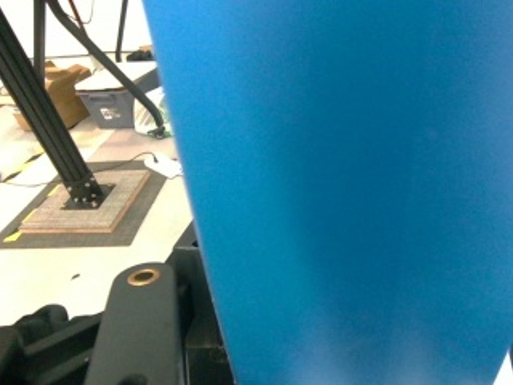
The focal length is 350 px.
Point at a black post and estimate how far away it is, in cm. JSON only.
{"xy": [42, 122], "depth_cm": 126.0}
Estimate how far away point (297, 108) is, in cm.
4.1
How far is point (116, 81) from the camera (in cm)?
207.8
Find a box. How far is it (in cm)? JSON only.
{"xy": [106, 97], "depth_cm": 201.2}
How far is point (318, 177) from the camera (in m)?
0.045
